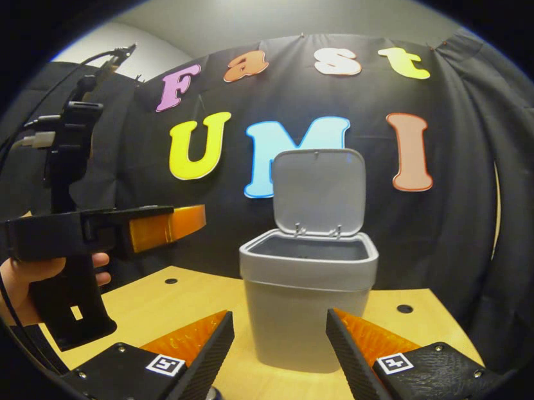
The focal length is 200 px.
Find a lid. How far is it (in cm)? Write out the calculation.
Pixel: (319, 175)
Edge pixels: (274, 192), (365, 192)
Size in pixels = 365 - 274 = 91 px
Actual size ≈ 18.8 cm
Depth = focal length · actual size / size in pixels = 200 · 18.8 / 91 = 41.3 cm
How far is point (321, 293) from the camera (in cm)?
24.7
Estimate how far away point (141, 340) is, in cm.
33.8
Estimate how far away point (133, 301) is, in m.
0.532
